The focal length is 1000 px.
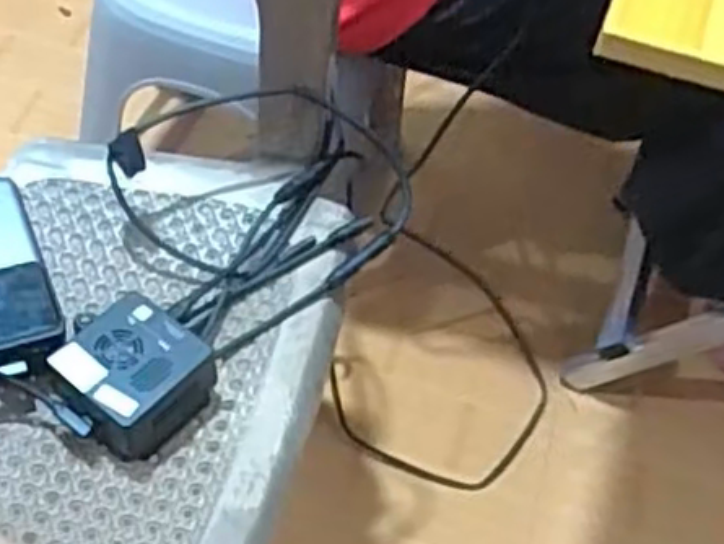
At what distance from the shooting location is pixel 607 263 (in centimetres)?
120.4

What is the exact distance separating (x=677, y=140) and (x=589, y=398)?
270 mm

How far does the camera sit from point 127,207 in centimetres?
69.8

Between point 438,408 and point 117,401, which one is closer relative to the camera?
point 117,401

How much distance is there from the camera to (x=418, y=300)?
1.09 m

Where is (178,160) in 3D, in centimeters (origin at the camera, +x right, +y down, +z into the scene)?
(-13.5, -8.0, 72.4)

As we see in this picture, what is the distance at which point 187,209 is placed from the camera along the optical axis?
0.71 meters

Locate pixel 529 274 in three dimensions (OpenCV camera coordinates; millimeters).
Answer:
(171, 7, 1163)

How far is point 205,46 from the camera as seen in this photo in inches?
34.30

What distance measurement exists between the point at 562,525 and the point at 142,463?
50.4 centimetres

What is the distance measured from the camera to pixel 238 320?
67.8 centimetres

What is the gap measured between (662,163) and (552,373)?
233mm

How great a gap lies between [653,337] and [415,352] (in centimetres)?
21.5

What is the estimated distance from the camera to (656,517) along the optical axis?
39.35 inches

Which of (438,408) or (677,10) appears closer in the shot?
(677,10)

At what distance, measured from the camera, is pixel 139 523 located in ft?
1.84

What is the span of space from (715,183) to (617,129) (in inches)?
3.95

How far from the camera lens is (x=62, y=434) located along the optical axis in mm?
598

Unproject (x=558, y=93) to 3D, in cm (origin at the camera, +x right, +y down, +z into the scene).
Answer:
(14.4, -13.6, 85.9)

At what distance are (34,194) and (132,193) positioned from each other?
0.235 feet
